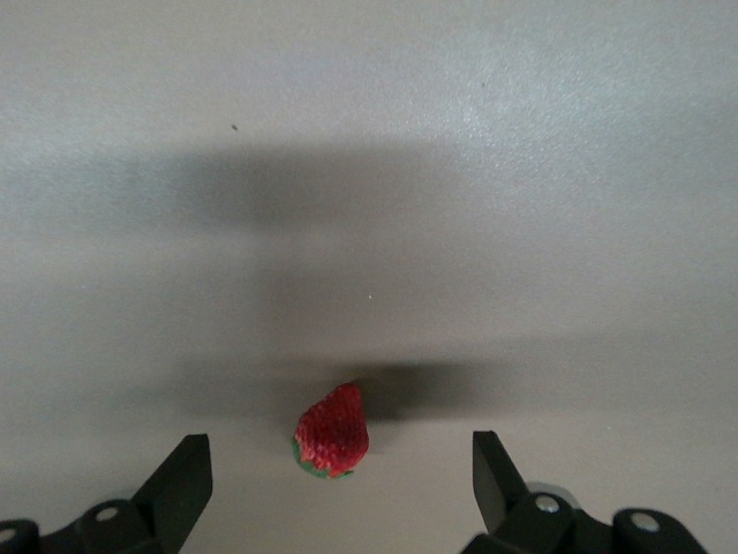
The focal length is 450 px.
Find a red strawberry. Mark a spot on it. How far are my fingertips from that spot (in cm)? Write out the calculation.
Where the fingertips would meet: pixel (342, 441), depth: about 16.4 cm
Red strawberry: pixel (331, 439), depth: about 17.6 cm
Ahead = object depth - fingertip depth = 17.6 - 16.4 = 1.2 cm
Right of the fingertips: about -0.5 cm
Down from the fingertips: about 0.4 cm
Distance = sqrt(ahead^2 + right^2 + down^2) = sqrt(1.2^2 + (-0.5)^2 + 0.4^2) = 1.4 cm
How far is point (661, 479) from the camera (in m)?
0.20
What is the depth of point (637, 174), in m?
0.17
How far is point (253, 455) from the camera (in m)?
0.21
